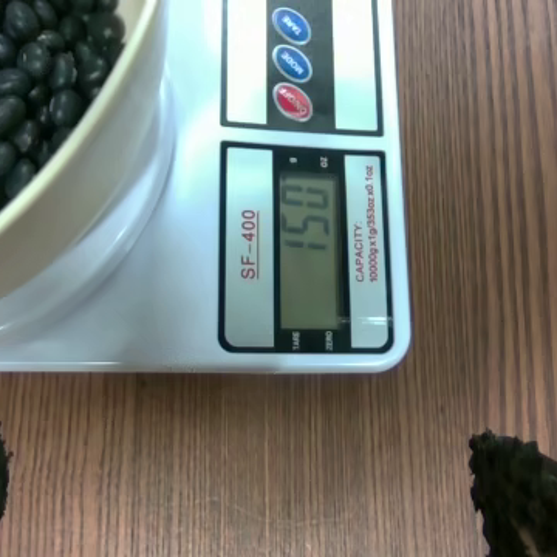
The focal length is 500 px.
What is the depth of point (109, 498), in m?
0.165
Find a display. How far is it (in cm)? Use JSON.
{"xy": [307, 191], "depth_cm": 16.4}
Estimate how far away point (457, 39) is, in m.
0.196
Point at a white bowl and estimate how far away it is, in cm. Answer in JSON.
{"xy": [93, 164], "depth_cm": 8.4}
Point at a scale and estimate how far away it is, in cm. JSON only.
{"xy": [235, 273], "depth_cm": 15.6}
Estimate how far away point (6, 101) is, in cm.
12.5
